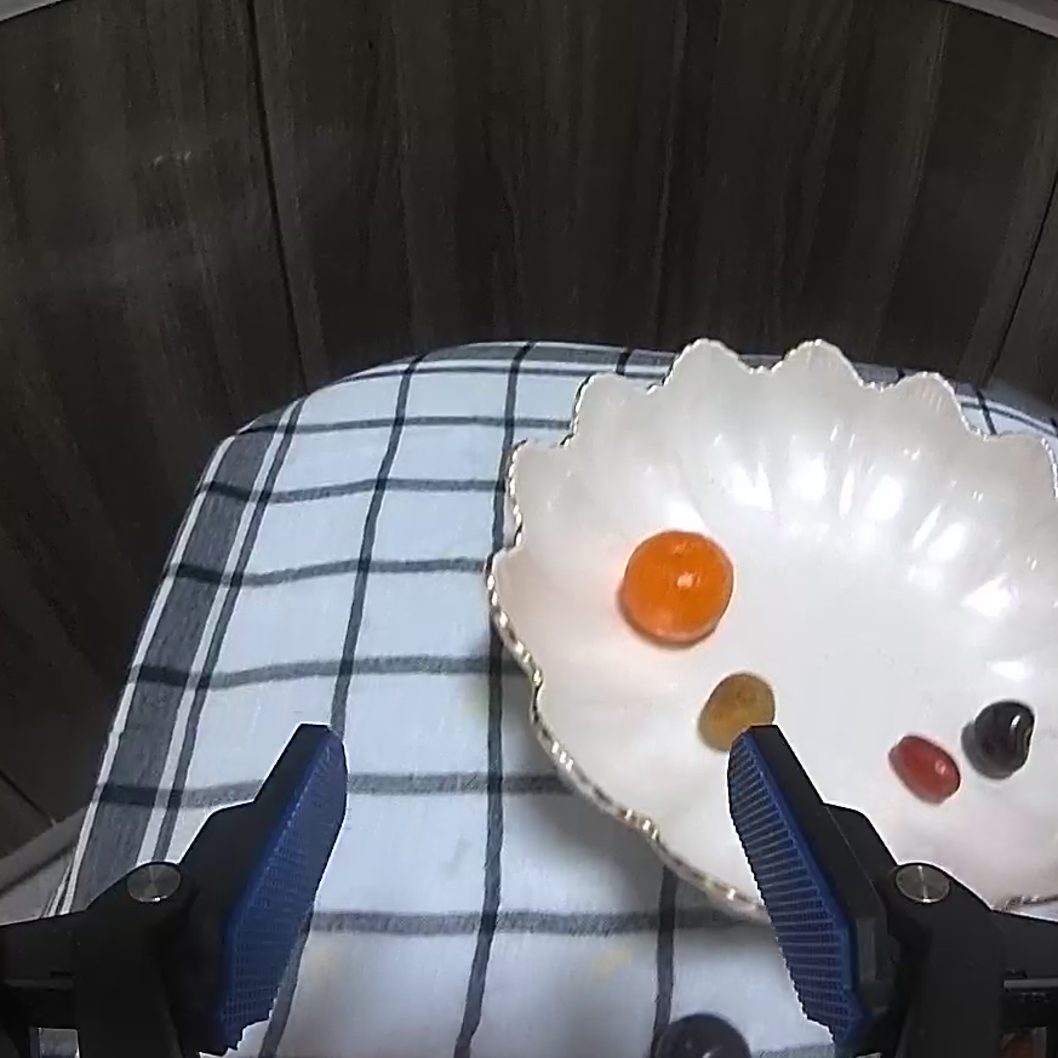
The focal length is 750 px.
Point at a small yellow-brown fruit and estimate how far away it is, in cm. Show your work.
Position in the image: (737, 708)
Endpoints: (697, 732), (769, 687)
Apparent span = sqrt((769 - 697)**2 + (732 - 687)**2) = 85 px
Physical span ~ 3.1 cm
Distance = focal length * physical span / apparent span = 750 * 3.1 / 85 = 27.4 cm
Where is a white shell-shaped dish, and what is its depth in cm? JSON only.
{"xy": [850, 499], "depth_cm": 34.9}
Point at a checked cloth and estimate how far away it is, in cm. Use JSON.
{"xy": [365, 572], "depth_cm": 32.7}
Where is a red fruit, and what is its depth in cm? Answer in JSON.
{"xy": [925, 768], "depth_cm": 24.3}
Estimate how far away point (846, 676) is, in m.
0.288
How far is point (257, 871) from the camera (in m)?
0.078
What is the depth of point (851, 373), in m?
0.344
